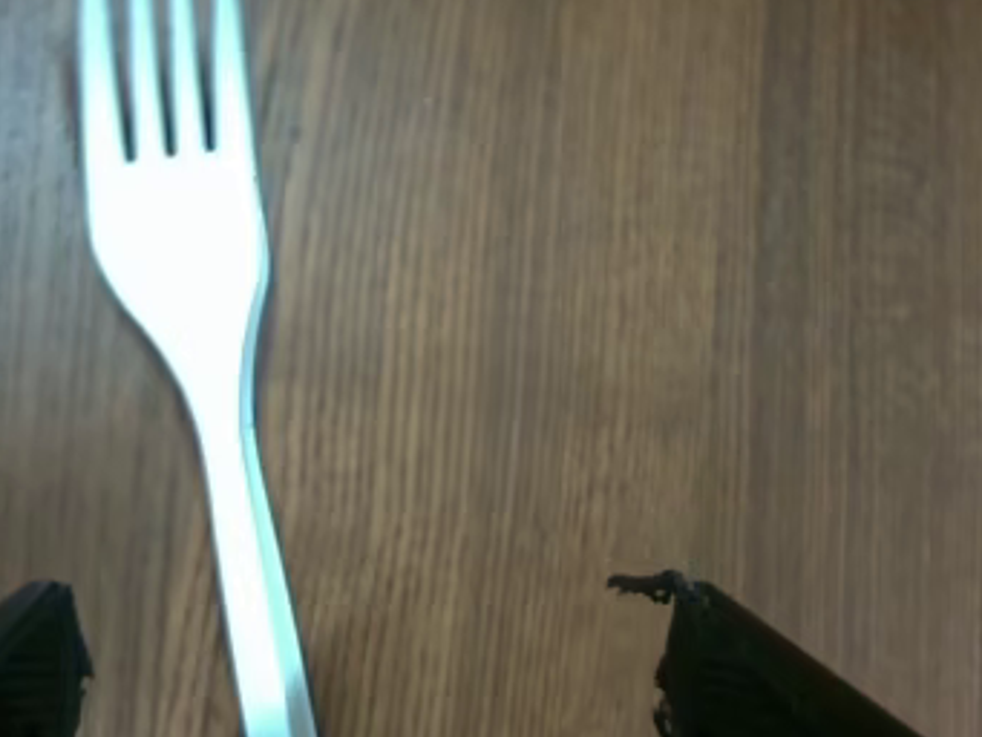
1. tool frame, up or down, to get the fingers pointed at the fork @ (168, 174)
You'd move up.
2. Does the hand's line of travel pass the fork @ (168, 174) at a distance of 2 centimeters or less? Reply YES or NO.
NO.
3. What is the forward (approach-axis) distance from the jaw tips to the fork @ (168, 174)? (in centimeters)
7.0 centimeters along the approach axis.
